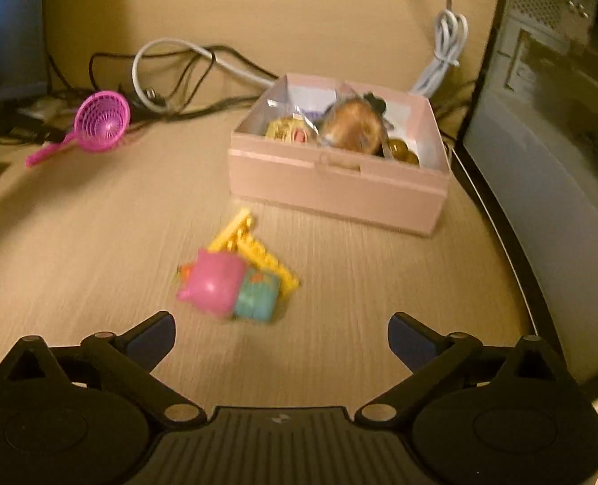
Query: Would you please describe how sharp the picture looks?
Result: The picture is somewhat soft and grainy, with a slight blur on the small toy items.
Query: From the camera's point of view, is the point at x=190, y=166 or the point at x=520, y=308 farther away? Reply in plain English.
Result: Farther: the point at x=190, y=166
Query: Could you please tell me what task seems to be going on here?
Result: The gripper seems to be getting ready to pick up small items from the desk, perhaps to tidy them away.
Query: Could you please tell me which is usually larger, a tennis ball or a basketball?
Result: A basketball.
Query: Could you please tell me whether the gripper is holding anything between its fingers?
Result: No, it's empty.
